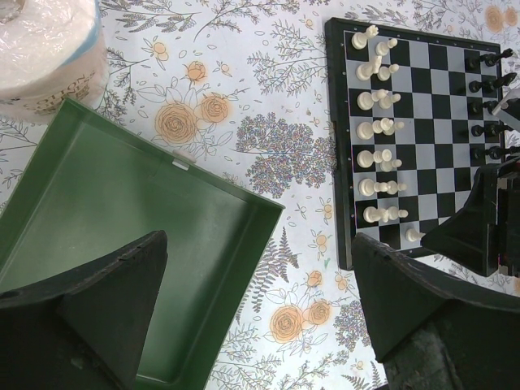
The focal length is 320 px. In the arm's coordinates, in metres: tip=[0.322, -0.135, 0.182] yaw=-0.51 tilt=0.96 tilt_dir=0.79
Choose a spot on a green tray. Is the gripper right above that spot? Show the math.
Green tray: at (96, 187)
Where the gripper would land: (195, 223)
Gap right in the image ≈ -0.087 m
Gap up in the image ≈ 0.032 m
Image right, in the arm's axes = (cos(yaw), sin(yaw)) = (cos(-0.51), sin(-0.51)) = (0.873, -0.488)
Image up, in the arm's axes = (-sin(yaw), cos(yaw)) = (0.488, 0.873)
Move = gap right · image right + gap up · image up = -0.087 · (0.873, -0.488) + 0.032 · (0.488, 0.873) = (-0.060, 0.070) m
New position = tip + move = (0.322, -0.135) + (-0.060, 0.070) = (0.262, -0.065) m
Length of the move = √((-0.060)² + 0.070²) = 0.092 m
Lined up (within 0.02 m)? 0.092 ≥ 0.02, so no
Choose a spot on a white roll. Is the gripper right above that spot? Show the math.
White roll: at (53, 52)
Where the gripper would land: (195, 223)
Gap right in the image ≈ -0.099 m
Gap up in the image ≈ 0.098 m
Image right, in the arm's axes = (cos(yaw), sin(yaw)) = (cos(-0.51), sin(-0.51)) = (0.873, -0.488)
Image up, in the arm's axes = (-sin(yaw), cos(yaw)) = (0.488, 0.873)
Move = gap right · image right + gap up · image up = -0.099 · (0.873, -0.488) + 0.098 · (0.488, 0.873) = (-0.039, 0.134) m
New position = tip + move = (0.322, -0.135) + (-0.039, 0.134) = (0.283, -0.001) m
Length of the move = √((-0.039)² + 0.134²) = 0.140 m
Lined up (within 0.02 m)? 0.140 ≥ 0.02, so no
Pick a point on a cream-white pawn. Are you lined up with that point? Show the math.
Cream-white pawn: at (360, 38)
Where the gripper would land: (195, 223)
Gap right in the image ≈ 0.172 m
Gap up in the image ≈ 0.207 m
Image right, in the arm's axes = (cos(yaw), sin(yaw)) = (cos(-0.51), sin(-0.51)) = (0.873, -0.488)
Image up, in the arm's axes = (-sin(yaw), cos(yaw)) = (0.488, 0.873)
Move = gap right · image right + gap up · image up = 0.172 · (0.873, -0.488) + 0.207 · (0.488, 0.873) = (0.251, 0.097) m
New position = tip + move = (0.322, -0.135) + (0.251, 0.097) = (0.573, -0.038) m
Length of the move = √(0.251² + 0.097²) = 0.269 m
Lined up (within 0.02 m)? 0.269 ≥ 0.02, so no
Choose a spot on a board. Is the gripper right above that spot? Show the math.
Board: at (434, 144)
Where the gripper would land: (195, 223)
Gap right in the image ≈ 0.295 m
Gap up in the image ≈ 0.102 m
Image right, in the arm's axes = (cos(yaw), sin(yaw)) = (cos(-0.51), sin(-0.51)) = (0.873, -0.488)
Image up, in the arm's axes = (-sin(yaw), cos(yaw)) = (0.488, 0.873)
Move = gap right · image right + gap up · image up = 0.295 · (0.873, -0.488) + 0.102 · (0.488, 0.873) = (0.307, -0.055) m
New position = tip + move = (0.322, -0.135) + (0.307, -0.055) = (0.629, -0.190) m
Length of the move = √(0.307² + (-0.055)²) = 0.312 m
Lined up (within 0.02 m)? 0.312 ≥ 0.02, so no
